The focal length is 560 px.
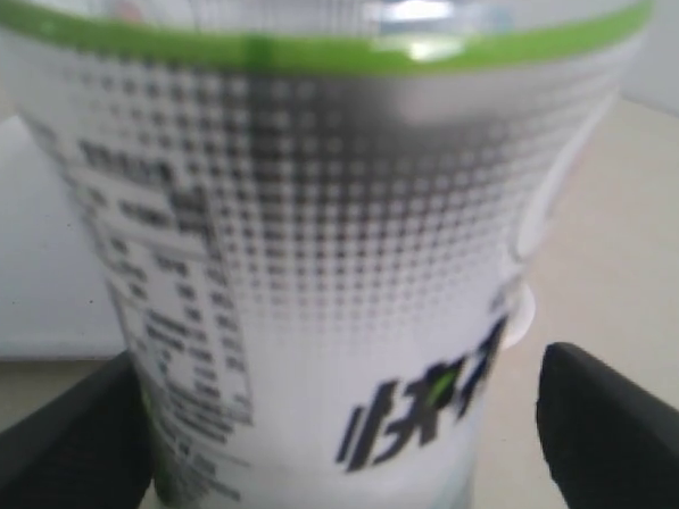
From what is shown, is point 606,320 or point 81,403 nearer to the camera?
point 81,403

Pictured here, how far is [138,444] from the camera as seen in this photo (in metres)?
0.108

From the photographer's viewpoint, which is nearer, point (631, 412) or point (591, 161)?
point (631, 412)

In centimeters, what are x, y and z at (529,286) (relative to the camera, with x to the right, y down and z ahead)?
(8.6, 1.5, 25.3)

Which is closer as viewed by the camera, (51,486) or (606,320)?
(51,486)

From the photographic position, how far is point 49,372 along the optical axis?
8.19 inches

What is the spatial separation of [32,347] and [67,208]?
0.093m

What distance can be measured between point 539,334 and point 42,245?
0.733 feet

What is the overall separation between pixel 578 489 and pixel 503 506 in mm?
78

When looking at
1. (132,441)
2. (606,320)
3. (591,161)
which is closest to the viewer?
(132,441)

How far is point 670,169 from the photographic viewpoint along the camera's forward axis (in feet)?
1.123

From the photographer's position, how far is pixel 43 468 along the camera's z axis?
7.7cm

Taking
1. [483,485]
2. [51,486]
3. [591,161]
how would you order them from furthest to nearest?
[591,161]
[483,485]
[51,486]

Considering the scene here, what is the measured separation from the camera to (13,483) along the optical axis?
0.072m

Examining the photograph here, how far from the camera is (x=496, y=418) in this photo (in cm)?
19.9

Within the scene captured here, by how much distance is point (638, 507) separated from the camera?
8.5cm

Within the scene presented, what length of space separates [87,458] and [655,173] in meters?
0.348

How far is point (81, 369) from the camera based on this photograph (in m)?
0.209

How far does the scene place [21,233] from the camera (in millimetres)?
270

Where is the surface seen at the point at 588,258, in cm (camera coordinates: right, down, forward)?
(12.0, 0.2, 27.0)

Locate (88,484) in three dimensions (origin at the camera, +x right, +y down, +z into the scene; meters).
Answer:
(-0.039, 0.036, 0.090)

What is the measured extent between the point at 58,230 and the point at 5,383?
0.090 metres
